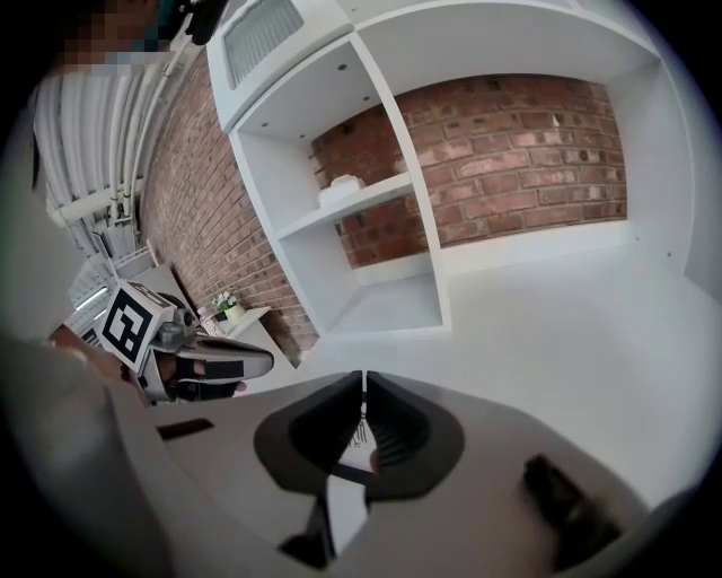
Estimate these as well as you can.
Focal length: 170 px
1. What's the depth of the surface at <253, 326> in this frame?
79.8 centimetres
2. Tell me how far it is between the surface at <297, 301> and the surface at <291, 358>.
59.6 centimetres
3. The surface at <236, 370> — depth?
14.3 centimetres
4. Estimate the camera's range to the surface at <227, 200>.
67.8 centimetres
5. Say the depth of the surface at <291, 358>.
117.2 centimetres
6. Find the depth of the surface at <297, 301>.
84.8 centimetres
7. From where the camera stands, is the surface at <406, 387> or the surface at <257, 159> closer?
The surface at <406, 387>
